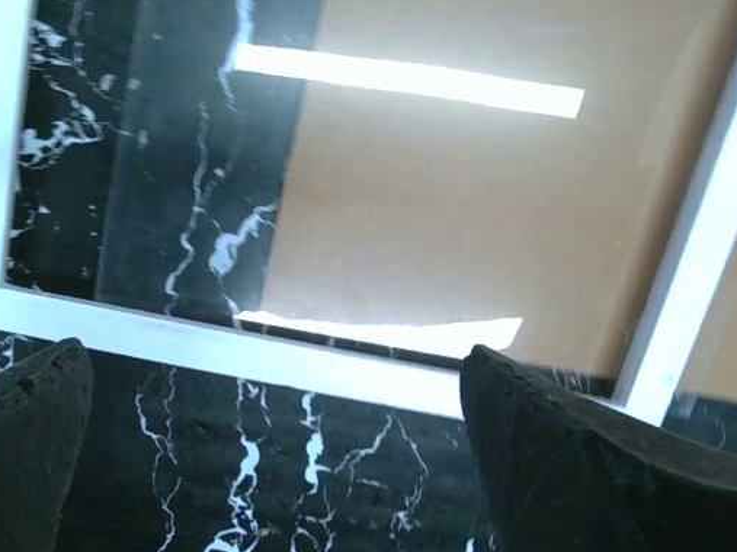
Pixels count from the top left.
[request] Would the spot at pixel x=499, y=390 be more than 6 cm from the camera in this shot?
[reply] yes
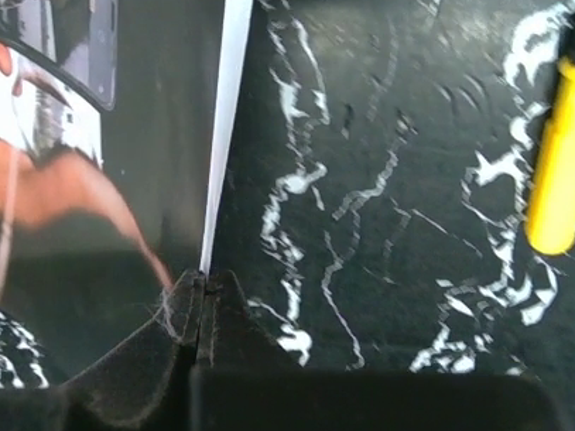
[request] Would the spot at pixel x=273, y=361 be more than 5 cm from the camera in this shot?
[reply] yes
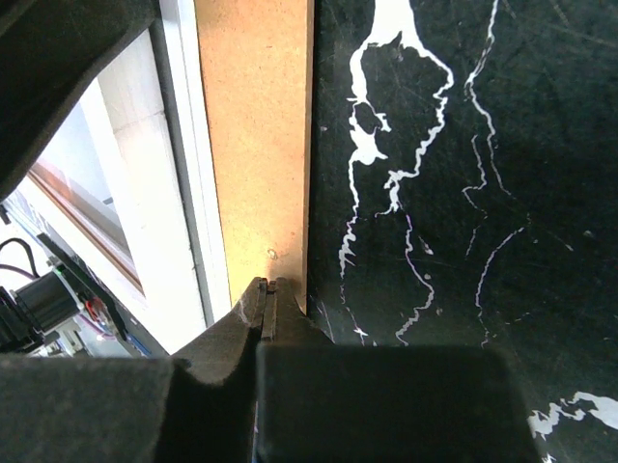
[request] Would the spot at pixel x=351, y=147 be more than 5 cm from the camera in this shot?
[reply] yes
